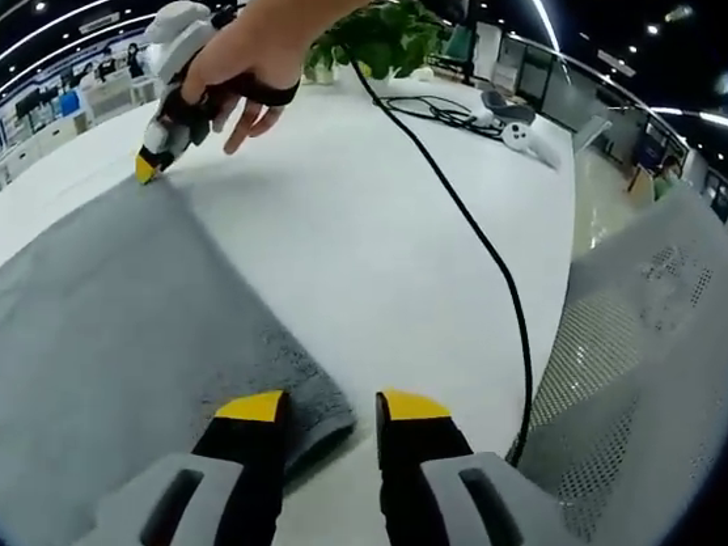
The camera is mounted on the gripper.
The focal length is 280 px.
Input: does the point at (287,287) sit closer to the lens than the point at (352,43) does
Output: Yes.
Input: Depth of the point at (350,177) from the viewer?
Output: In this image, the depth of the point at (350,177) is roughly 10.7in.
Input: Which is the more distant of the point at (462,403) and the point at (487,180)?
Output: In this photo, of the point at (462,403) and the point at (487,180), the more distant one is the point at (487,180).
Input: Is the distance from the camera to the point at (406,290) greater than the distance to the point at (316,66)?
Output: No.
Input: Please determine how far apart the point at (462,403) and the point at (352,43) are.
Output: As the crow flies, the point at (462,403) to the point at (352,43) is 27.4in.
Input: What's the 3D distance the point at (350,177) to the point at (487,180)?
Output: As the crow flies, the point at (350,177) to the point at (487,180) is 7.3in.
